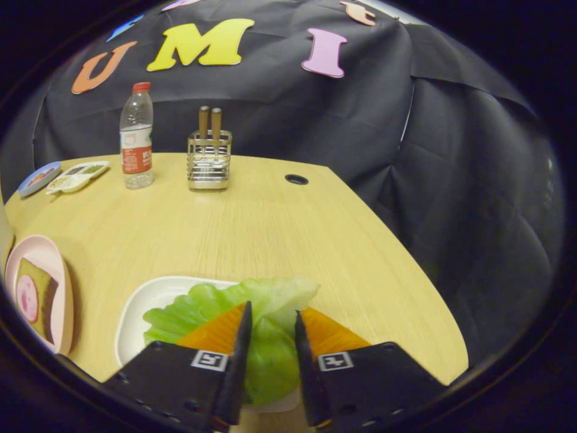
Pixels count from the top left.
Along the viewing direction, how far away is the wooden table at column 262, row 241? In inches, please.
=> About 10.2 inches from the camera.
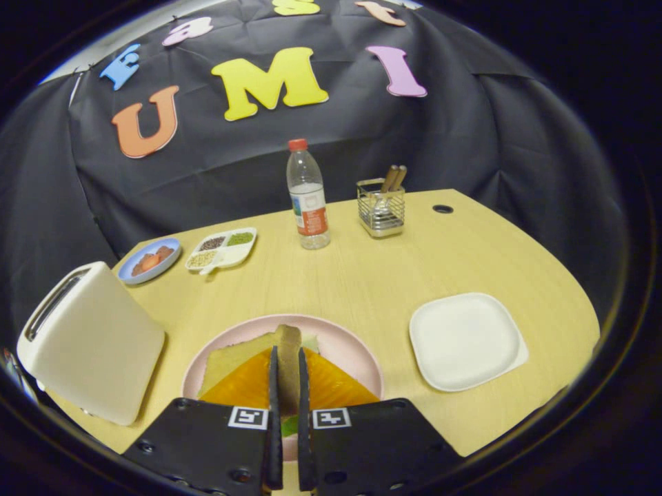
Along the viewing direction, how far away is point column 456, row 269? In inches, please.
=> About 13.2 inches from the camera.
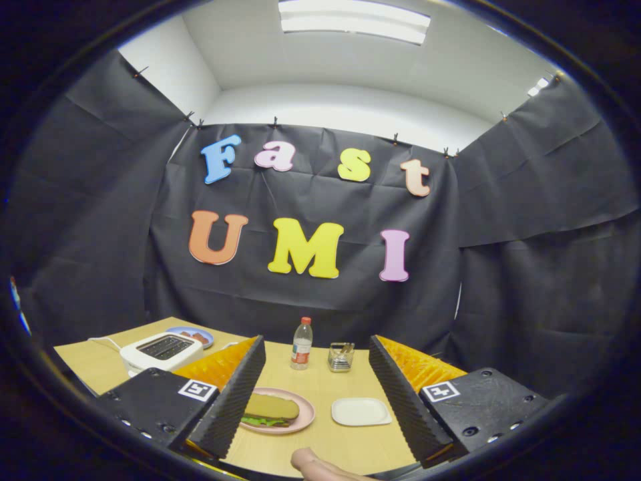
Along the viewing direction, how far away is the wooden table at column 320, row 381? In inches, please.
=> About 21.6 inches from the camera.
